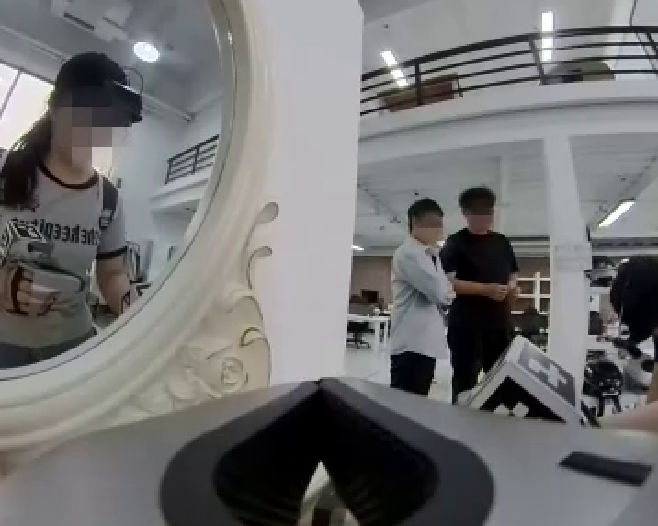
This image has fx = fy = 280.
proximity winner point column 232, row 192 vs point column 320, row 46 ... point column 232, row 192
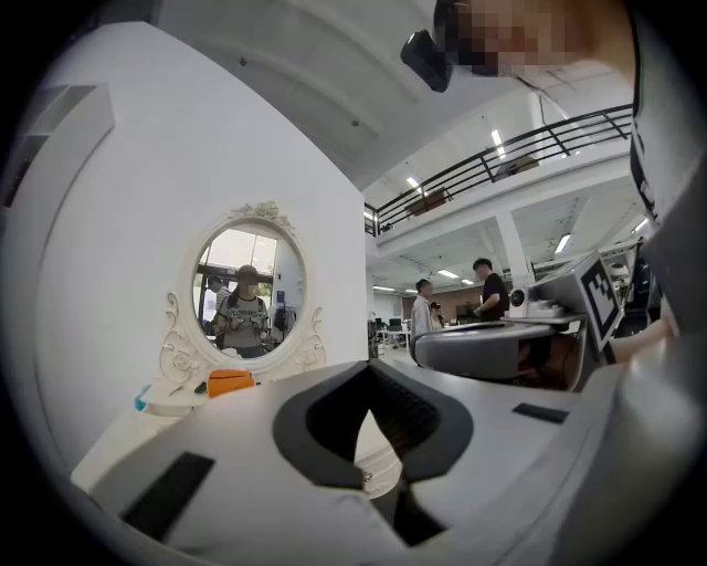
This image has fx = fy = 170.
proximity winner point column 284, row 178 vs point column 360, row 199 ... point column 284, row 178
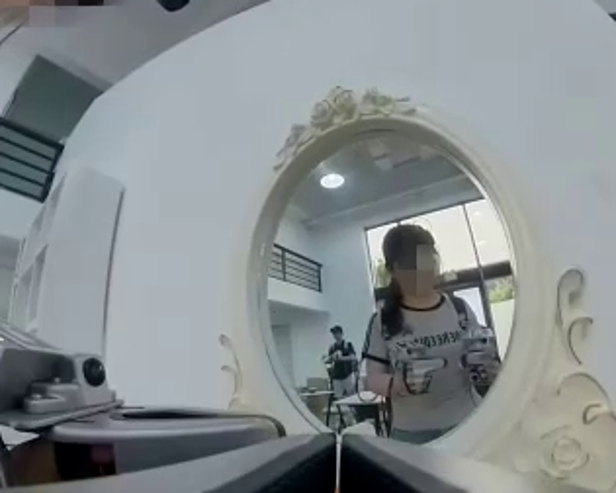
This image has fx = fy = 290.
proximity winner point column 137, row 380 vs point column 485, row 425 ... point column 485, row 425
